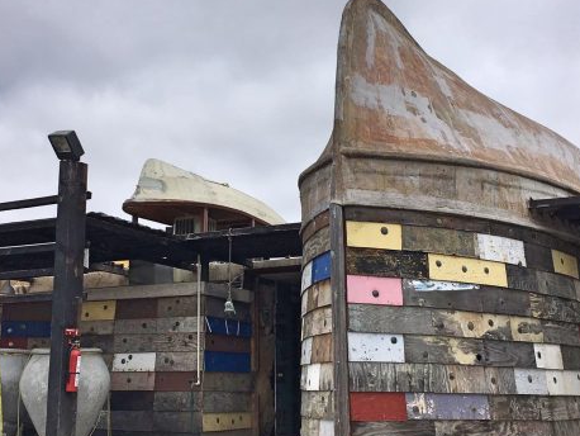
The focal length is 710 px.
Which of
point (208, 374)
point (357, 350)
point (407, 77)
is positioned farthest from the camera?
point (208, 374)

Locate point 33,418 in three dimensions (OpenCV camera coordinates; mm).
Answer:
(-3085, 2412, 8506)

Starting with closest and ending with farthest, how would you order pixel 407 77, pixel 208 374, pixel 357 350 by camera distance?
pixel 357 350 < pixel 407 77 < pixel 208 374

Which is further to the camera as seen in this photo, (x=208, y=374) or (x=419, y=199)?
(x=208, y=374)

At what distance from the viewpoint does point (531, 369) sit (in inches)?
271

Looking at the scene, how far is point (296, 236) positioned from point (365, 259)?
124 inches

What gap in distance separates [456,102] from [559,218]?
1.67 meters

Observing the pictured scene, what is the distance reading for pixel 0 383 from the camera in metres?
9.02

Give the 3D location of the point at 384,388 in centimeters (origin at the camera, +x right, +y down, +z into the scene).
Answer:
(81, 146, 619)

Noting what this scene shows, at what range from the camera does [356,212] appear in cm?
658

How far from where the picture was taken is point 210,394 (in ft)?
32.1

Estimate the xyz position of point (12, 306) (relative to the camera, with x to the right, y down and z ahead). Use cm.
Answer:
(-418, 132, 1059)

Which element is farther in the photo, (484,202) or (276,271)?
(276,271)

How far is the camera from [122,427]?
990 centimetres

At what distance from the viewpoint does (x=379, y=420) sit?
6119mm

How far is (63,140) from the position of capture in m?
7.83

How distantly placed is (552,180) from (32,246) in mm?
5798

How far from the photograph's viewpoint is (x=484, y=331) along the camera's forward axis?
6.67m

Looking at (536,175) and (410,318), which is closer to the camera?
(410,318)

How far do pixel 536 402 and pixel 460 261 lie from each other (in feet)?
4.93

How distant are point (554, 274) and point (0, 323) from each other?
774cm

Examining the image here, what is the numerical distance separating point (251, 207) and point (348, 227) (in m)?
5.69

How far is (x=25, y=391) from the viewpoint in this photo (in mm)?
8525
